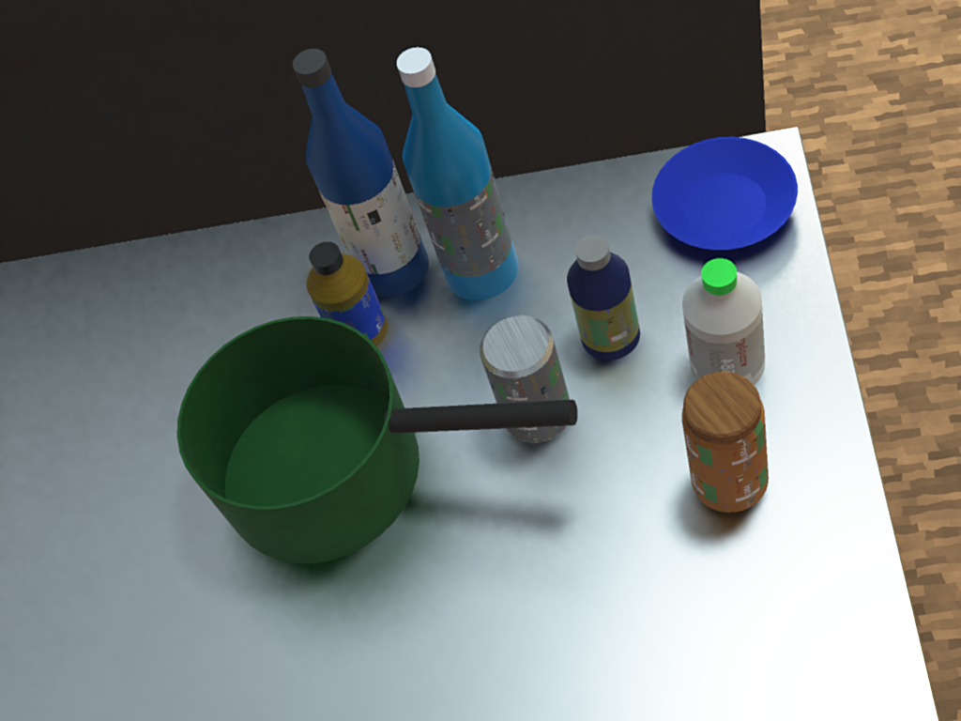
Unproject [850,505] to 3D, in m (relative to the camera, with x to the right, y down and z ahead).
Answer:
(0.322, 0.126, 1.260)

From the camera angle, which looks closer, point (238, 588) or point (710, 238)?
point (238, 588)

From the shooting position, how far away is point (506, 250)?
4.673 ft

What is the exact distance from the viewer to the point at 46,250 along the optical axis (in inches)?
84.34

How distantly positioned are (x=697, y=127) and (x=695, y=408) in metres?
0.90

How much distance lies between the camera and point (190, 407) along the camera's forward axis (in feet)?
4.35

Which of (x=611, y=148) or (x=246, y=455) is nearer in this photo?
(x=246, y=455)

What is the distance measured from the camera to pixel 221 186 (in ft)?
6.71

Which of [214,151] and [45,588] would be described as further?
[214,151]

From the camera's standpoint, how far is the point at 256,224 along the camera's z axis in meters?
1.57

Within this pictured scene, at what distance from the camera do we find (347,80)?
1.89 m

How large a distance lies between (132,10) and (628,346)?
80.3 cm

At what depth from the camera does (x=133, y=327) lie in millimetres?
1527

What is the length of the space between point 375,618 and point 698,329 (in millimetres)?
383

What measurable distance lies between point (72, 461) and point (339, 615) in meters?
0.34

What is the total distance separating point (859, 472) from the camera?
50.21 inches

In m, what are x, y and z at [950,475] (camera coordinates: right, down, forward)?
(0.733, 0.179, 2.263)
